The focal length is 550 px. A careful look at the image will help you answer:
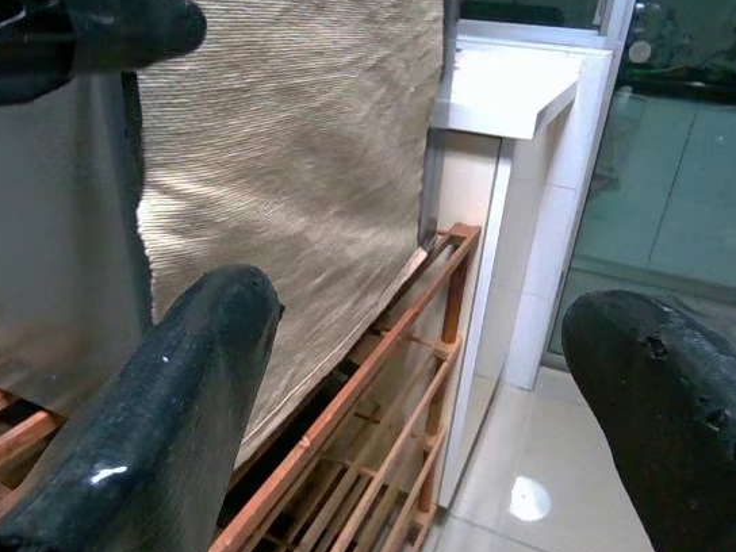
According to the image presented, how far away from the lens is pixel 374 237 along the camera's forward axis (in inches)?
15.92

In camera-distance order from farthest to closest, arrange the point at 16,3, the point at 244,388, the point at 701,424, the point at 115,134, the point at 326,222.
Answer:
the point at 326,222, the point at 115,134, the point at 16,3, the point at 244,388, the point at 701,424

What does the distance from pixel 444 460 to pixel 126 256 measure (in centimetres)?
72.5

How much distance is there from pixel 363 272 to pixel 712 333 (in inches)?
12.99

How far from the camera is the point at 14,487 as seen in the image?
0.322 meters

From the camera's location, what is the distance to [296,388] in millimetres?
342

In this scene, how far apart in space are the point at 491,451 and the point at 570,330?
1052mm

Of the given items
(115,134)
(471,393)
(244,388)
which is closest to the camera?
(244,388)

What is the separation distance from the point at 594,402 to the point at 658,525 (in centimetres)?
2.2

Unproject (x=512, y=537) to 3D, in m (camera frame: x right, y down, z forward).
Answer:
(0.245, 0.445, 0.932)

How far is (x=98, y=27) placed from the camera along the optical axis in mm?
131

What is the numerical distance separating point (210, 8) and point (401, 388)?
1.830ft

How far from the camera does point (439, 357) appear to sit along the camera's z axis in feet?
2.520

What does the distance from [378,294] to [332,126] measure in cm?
16.7

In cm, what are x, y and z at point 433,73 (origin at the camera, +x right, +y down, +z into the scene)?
(5.4, -16.9, 44.5)

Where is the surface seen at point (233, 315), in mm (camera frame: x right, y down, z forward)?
(-20, 6, 80)

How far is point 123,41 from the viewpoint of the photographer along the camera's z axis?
14.0 cm

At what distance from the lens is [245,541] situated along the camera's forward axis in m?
0.304

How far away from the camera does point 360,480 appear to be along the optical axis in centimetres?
61.3

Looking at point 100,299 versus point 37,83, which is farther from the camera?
point 100,299

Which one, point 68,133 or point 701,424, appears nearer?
point 701,424

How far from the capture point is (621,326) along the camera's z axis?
0.081 metres

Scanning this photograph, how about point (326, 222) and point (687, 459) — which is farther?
point (326, 222)
